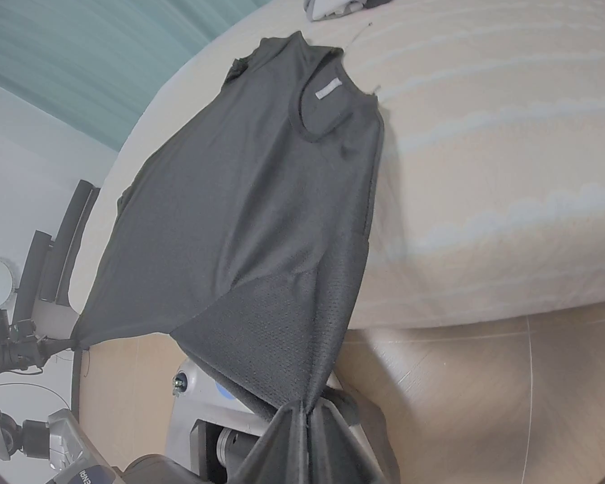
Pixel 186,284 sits 244 mm from the camera.
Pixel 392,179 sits 162 mm from the camera.
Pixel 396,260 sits 165 mm from the camera.
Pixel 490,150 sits 130 mm from the camera.
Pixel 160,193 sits 366 mm from the camera.
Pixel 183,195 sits 317 mm from the camera.
